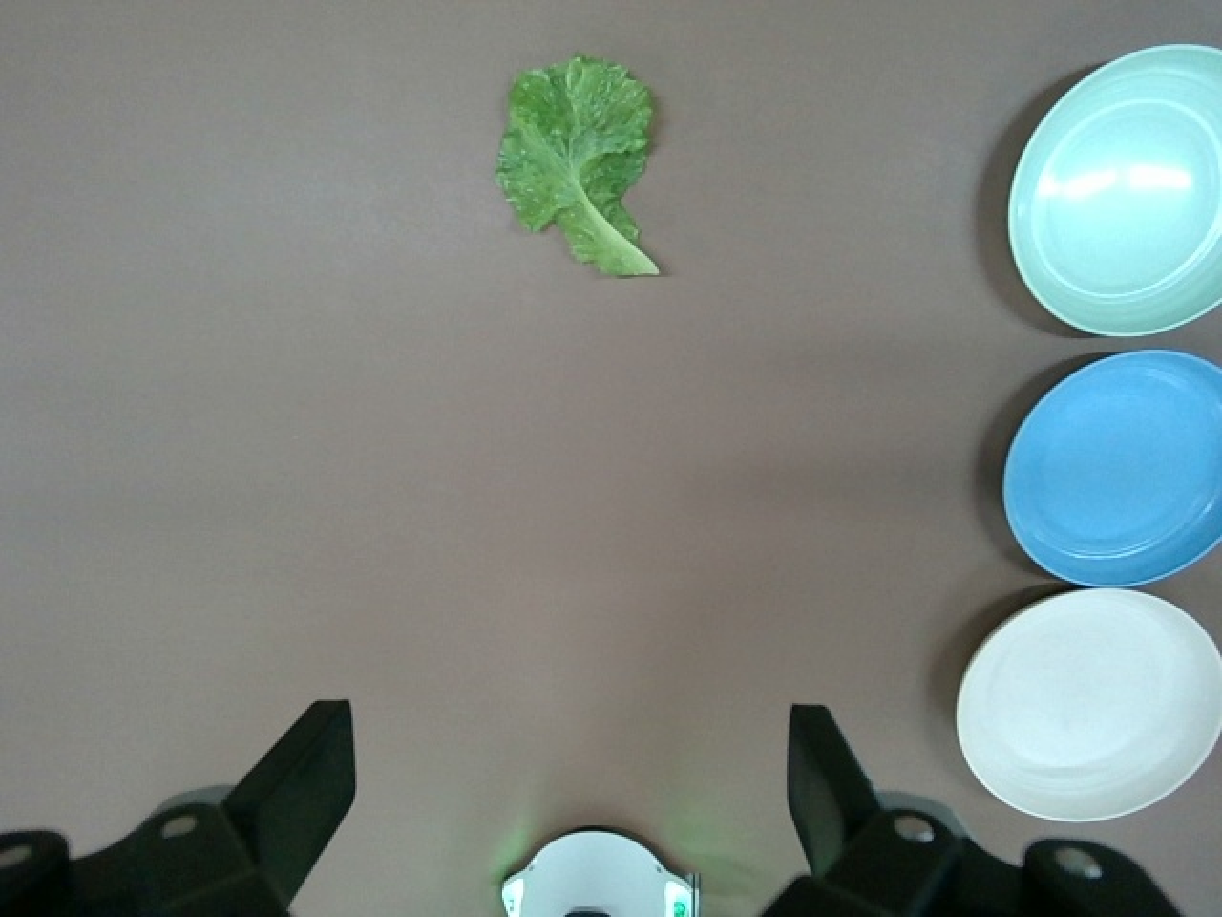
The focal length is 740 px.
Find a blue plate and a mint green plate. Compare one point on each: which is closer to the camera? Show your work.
Blue plate: pixel (1114, 467), depth: about 60.6 cm
Mint green plate: pixel (1117, 180), depth: about 54.3 cm
Depths: 54.3 < 60.6
Answer: mint green plate
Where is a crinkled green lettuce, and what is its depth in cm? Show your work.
Position in the image: (575, 144)
Edge pixels: (571, 60), (578, 260)
Size in the image = sqrt((578 - 571)^2 + (260 - 60)^2) = 200 px
Real size: about 14.2 cm
Depth = focal length * real size / size in the image = 740 * 14.2 / 200 = 52.5 cm
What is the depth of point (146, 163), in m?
0.573
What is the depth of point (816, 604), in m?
0.655
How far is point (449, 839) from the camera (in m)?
0.738
